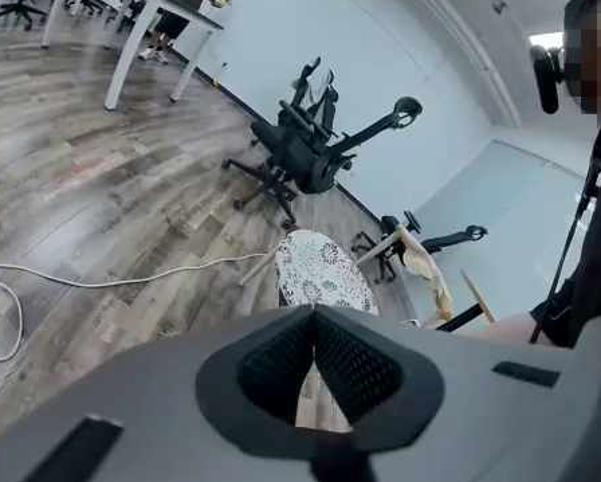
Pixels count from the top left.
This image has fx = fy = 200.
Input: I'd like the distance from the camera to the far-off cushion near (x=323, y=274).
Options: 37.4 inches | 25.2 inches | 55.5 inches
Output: 25.2 inches
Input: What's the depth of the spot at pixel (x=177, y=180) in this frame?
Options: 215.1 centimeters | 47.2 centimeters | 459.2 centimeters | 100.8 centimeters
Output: 100.8 centimeters
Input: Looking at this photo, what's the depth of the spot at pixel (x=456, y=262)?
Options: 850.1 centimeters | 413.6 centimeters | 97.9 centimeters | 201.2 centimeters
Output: 201.2 centimeters
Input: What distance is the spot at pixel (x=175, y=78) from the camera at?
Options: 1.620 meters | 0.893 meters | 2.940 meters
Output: 1.620 meters
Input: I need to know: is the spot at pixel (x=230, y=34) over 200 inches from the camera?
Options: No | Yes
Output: No
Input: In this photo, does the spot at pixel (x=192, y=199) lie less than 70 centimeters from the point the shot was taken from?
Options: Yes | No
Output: No
